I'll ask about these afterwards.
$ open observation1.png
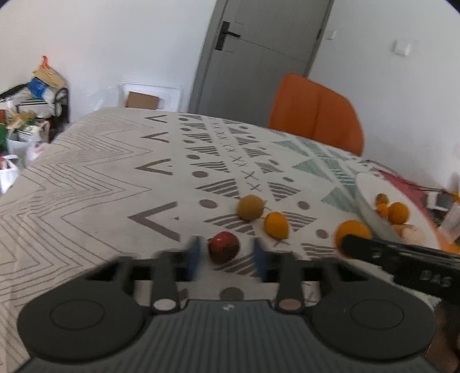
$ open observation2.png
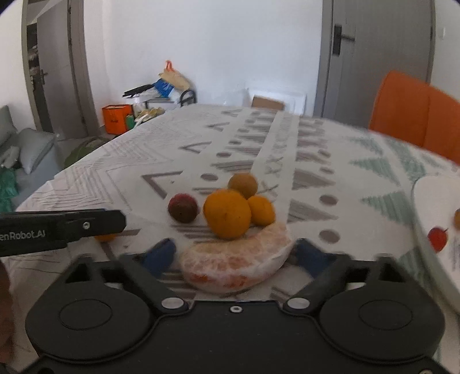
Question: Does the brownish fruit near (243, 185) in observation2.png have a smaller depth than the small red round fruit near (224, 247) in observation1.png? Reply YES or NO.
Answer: NO

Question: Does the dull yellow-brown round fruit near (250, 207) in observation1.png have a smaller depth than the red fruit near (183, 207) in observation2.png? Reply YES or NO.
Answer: NO

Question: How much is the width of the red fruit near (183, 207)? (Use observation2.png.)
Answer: 2.6 centimeters

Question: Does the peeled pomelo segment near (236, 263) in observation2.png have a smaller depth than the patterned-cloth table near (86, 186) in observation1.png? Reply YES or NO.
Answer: YES

